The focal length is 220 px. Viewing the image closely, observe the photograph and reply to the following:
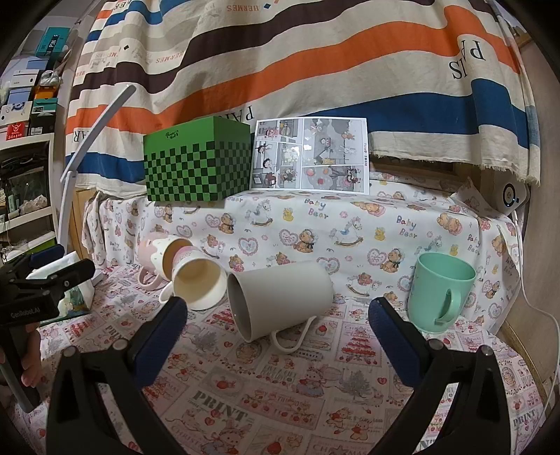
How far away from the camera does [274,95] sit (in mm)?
372

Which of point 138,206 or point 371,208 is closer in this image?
point 371,208

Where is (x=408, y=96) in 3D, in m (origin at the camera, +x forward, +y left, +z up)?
(0.233, -0.201, 0.217)

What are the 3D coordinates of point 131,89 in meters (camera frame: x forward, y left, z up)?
(0.229, 0.245, 0.244)

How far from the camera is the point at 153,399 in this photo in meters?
0.129

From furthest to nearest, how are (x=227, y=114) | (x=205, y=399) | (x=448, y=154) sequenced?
1. (x=227, y=114)
2. (x=448, y=154)
3. (x=205, y=399)

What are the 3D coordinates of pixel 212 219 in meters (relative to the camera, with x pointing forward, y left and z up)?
(0.340, 0.109, 0.027)

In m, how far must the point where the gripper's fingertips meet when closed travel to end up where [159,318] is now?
0.074

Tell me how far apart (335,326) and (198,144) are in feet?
1.051

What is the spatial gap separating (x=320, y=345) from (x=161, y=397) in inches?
7.05

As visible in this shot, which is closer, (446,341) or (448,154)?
(446,341)

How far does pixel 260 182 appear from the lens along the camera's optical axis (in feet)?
1.303

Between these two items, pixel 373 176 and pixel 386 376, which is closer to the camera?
pixel 386 376

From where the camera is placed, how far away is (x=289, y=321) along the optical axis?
21.9cm

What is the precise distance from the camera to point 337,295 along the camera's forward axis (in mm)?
318

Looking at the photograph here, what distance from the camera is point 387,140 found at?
30.9 cm

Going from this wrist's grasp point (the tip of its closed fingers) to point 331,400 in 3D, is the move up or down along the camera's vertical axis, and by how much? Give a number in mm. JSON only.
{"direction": "down", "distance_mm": 111}

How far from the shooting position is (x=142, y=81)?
0.327 metres

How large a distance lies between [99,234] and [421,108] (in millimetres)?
806

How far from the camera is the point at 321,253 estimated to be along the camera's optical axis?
0.305 m

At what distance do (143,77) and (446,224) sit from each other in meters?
0.667

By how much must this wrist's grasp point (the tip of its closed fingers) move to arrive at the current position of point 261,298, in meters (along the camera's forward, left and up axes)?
(0.077, 0.018, -0.025)

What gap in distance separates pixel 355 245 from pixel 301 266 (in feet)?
0.286

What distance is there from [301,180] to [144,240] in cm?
30.8

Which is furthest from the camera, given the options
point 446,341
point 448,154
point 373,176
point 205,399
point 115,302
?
point 373,176

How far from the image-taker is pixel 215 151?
28.5 centimetres

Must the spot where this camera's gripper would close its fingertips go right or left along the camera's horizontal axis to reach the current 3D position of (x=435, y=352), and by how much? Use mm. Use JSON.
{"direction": "right", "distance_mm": 56}
